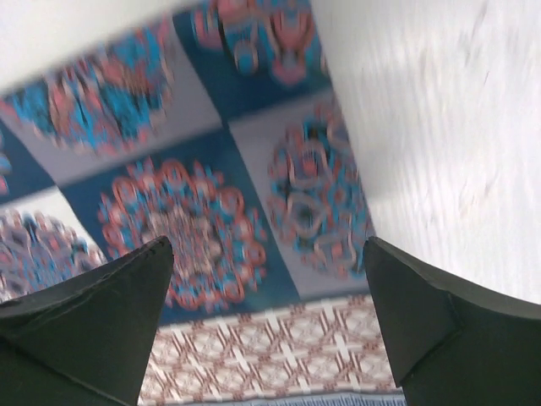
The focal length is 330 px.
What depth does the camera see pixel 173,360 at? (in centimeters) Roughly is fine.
Looks like 26 cm.
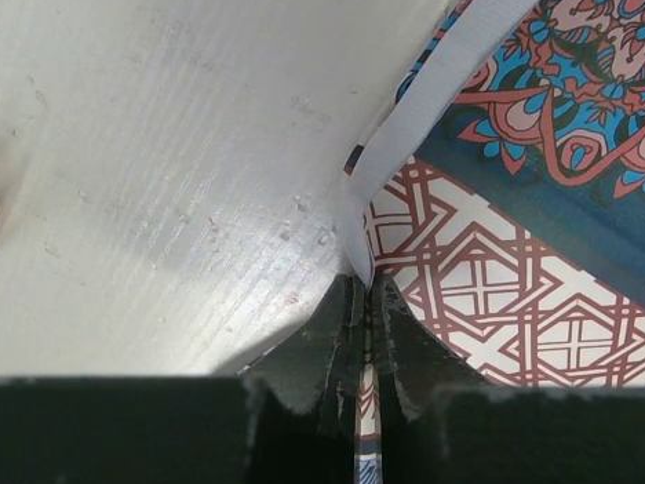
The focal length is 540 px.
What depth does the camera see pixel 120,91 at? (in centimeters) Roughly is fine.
Looks like 12 cm.
